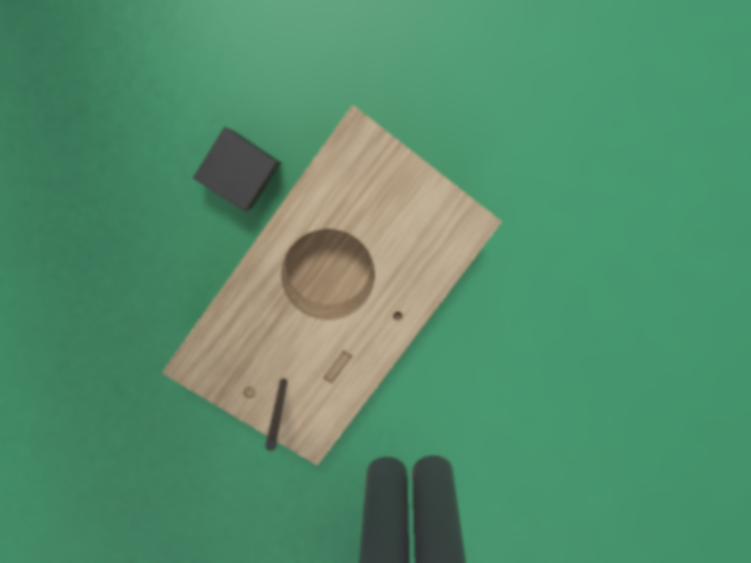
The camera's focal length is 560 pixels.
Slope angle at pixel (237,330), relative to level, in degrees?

about 0°

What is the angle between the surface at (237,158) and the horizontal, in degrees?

about 0°

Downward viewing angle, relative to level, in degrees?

about 77°

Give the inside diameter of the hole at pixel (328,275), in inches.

about 2 inches

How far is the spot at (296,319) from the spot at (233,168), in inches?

about 3 inches

